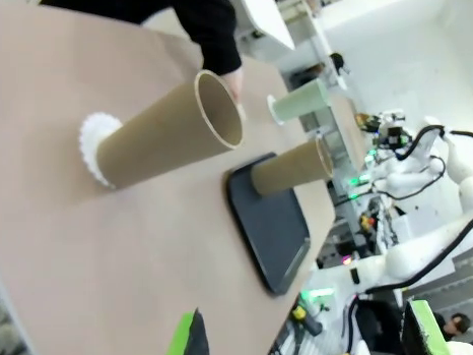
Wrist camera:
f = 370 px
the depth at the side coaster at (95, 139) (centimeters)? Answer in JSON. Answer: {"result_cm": 40.2}
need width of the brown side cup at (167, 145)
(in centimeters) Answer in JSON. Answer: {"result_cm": 7.4}
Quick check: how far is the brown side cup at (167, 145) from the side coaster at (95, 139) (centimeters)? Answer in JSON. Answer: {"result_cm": 11.8}
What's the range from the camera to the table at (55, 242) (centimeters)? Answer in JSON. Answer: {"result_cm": 31.0}
